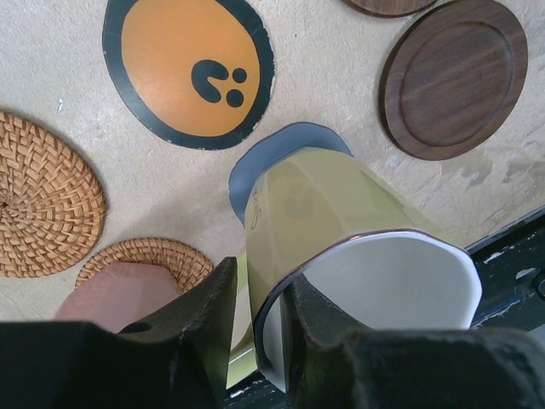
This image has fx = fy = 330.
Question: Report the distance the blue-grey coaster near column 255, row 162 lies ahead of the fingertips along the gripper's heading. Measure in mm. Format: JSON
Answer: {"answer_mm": 74}

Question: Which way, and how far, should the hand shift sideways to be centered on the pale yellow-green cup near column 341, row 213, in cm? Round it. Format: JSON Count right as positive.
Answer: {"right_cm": 3}

